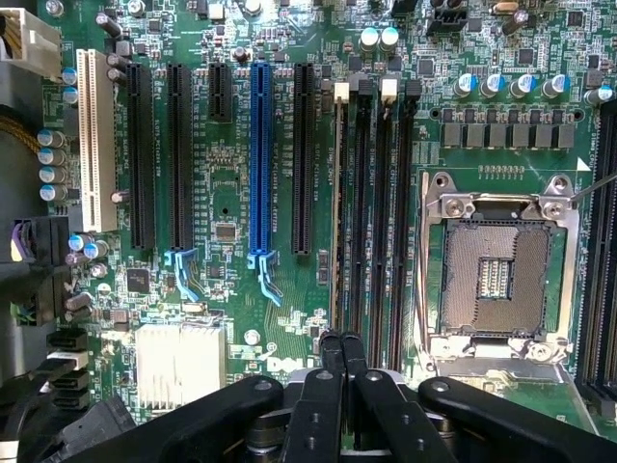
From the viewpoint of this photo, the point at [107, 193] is 187 mm away.
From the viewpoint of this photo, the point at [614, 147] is 174 mm away.
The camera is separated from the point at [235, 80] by 187 mm.
